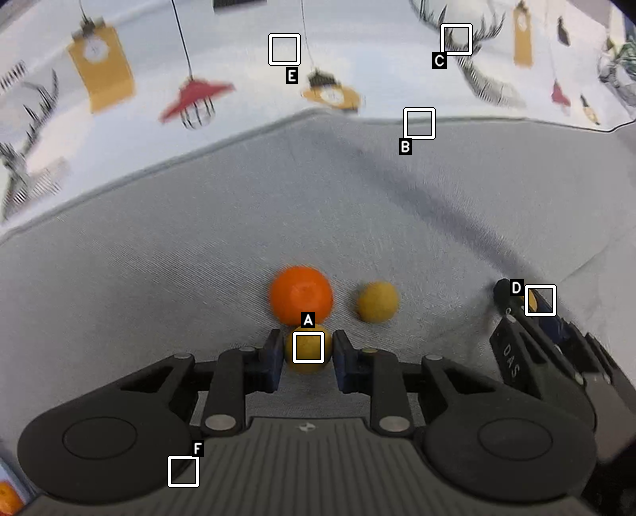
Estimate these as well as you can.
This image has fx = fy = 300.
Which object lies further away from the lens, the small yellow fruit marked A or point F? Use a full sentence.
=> Checking the small yellow fruit marked A against point F, the farther from the camera turns out to be the small yellow fruit marked A.
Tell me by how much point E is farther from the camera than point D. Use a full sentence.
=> Depth-wise, point E exceeds point D by 0.096 metres.
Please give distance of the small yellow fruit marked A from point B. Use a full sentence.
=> From the small yellow fruit marked A to point B it is 0.239 metres.
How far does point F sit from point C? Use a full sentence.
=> The actual distance between point C and point F is close to 0.479 metres.
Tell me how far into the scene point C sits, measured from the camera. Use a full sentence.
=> Point C has a depth from the camera of 0.279 metres.
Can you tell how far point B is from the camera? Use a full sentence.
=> Relative to the camera, point B sits at a depth of 0.251 metres.
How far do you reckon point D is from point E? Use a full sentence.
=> Point D and point E sit about 0.345 metres from each other.
